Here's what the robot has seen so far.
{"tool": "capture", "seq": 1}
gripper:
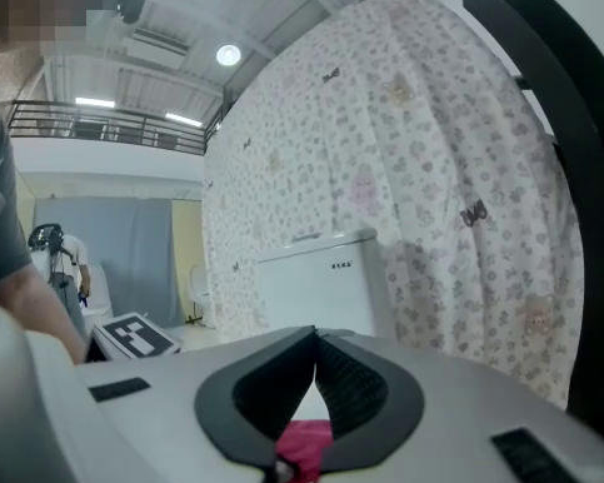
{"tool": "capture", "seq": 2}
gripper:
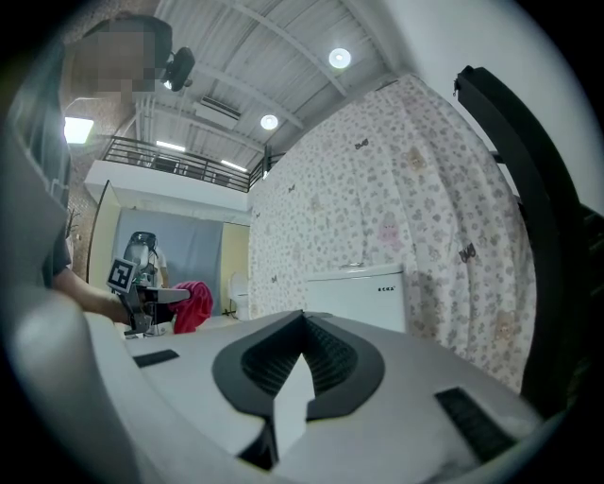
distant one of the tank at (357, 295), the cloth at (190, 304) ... the tank
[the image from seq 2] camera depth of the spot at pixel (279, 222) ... 114 cm
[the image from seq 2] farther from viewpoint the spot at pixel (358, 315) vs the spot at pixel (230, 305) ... the spot at pixel (230, 305)
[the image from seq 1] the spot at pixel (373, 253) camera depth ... 40 cm
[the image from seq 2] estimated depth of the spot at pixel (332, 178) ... 81 cm
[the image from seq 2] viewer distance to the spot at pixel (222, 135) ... 381 cm
